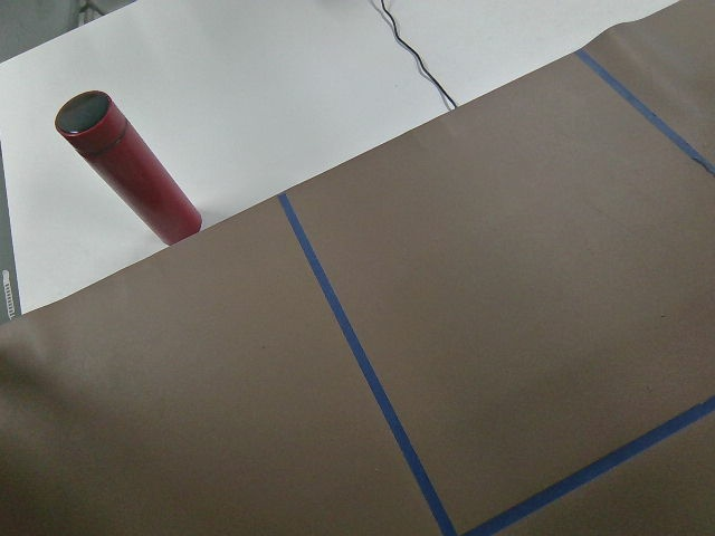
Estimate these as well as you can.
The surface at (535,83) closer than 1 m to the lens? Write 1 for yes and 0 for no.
1
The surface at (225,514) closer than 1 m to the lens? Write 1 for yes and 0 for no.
1
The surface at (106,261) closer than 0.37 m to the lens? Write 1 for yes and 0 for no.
0
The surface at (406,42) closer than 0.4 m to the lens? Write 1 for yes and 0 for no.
0
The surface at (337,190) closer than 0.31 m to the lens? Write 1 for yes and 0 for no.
0
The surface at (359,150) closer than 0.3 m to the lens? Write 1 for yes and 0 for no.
0
